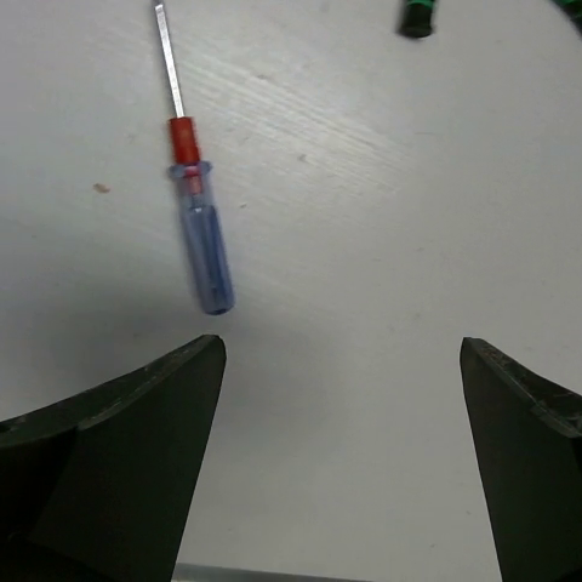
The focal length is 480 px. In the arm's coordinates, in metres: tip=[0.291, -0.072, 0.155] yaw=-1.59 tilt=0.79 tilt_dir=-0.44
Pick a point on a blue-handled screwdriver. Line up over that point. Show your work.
Blue-handled screwdriver: pixel (203, 237)
Going straight down, the gripper lands at: (256, 283)
Error right in the picture ~ -0.031 m
Error up in the picture ~ 0.028 m
Picture right, in the arm's axes = (cos(yaw), sin(yaw)) = (cos(-1.59), sin(-1.59)) = (-0.019, -1.000)
Picture up, in the arm's axes = (-sin(yaw), cos(yaw)) = (1.000, -0.019)
Move = error right * picture right + error up * picture up = -0.031 * (-0.019, -1.000) + 0.028 * (1.000, -0.019) = (0.029, 0.030) m
Goal = tip + move = (0.291, -0.072) + (0.029, 0.030) = (0.320, -0.042) m
Distance to move = sqrt(0.029**2 + 0.030**2) = 0.042 m
Lined up to begin with (within 0.02 m)? 0.042 >= 0.02, so no
